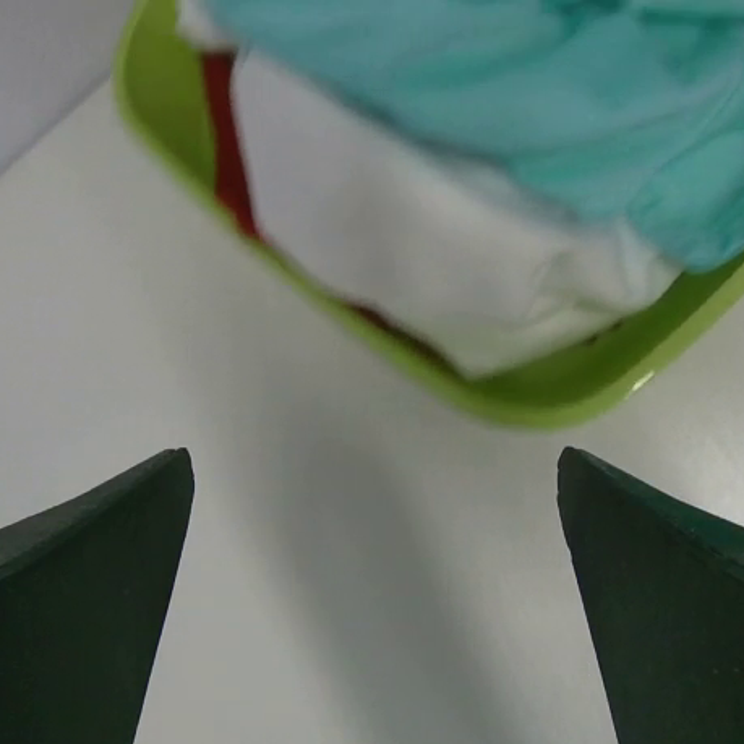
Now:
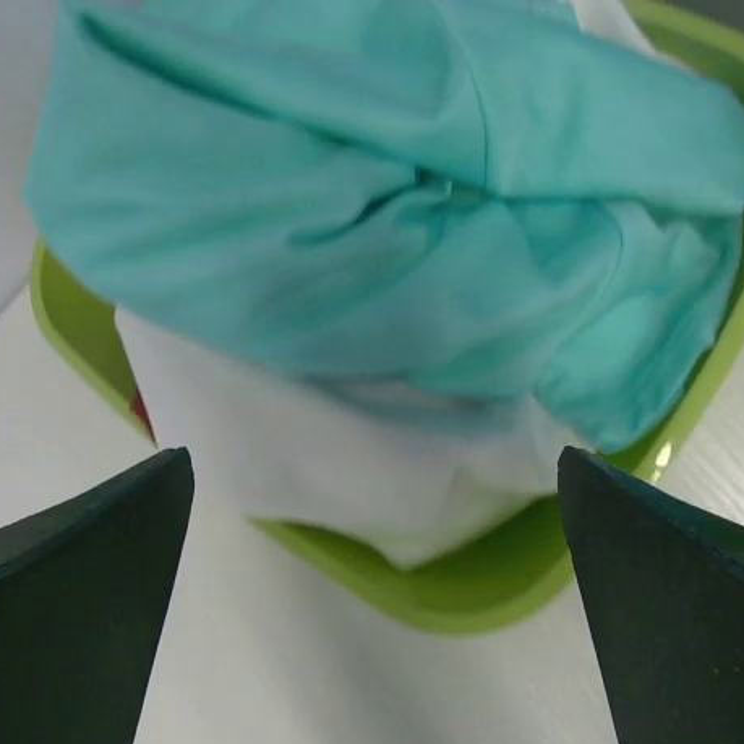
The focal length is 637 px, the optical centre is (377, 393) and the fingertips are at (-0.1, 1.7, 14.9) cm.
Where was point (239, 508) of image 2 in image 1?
[321, 283]
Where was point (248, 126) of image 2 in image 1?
out of view
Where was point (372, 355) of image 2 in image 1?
[488, 133]
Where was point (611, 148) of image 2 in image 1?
out of view
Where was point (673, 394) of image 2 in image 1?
out of view
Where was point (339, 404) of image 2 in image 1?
[446, 180]
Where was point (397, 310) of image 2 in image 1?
[519, 92]
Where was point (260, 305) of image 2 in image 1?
[399, 56]
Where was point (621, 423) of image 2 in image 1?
[711, 245]
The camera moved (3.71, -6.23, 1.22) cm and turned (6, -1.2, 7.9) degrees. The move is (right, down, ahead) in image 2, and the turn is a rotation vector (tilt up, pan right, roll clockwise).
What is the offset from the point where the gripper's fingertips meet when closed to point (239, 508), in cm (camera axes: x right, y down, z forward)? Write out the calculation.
Match in image 1: (321, 283)
Lens distortion: small
Corrected for the turn = (321, 283) rotated by (-6, 1.2, -7.9) degrees = (325, 358)
Shift in y = 358 - 508 = -150 px
Pixels from centre = 358 - 393 = -35 px
Depth = (focal length * move down - pixels from centre * move ahead) / shift = (637 * (-6.23) - (-35) * 1.22) / (-150) = (-3968.51 - (-42.7)) / (-150) = -3925.81 / (-150) = 26.2 cm
Right of the camera = (x - centre x) * depth / focal length = (239 - 377) * 26.2 / 637 = -5.7 cm
Down from the camera = (y - centre y) * depth / focal length = (508 - 393) * 26.2 / 637 = 4.7 cm
Offset = (right, down, depth) - fingertips = (-5.7, 4.7, 26.2) - (-0.1, 1.7, 14.9) = (-5.6, 3.0, 11.3) cm
Between the fingers? no
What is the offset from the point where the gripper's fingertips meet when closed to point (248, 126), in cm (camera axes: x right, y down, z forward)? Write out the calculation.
Match in image 1: out of view, so can't triangulate
Depth: about 21.7 cm
Right of the camera = (x - centre x) * depth / focal length = (248 - 377) * 21.7 / 637 = -4.4 cm
Down from the camera = (y - centre y) * depth / focal length = (126 - 393) * 21.7 / 637 = -9.1 cm
Offset = (right, down, depth) - fingertips = (-4.4, -9.1, 21.7) - (-0.1, 1.7, 14.9) = (-4.3, -10.8, 6.8) cm
Between the fingers? no
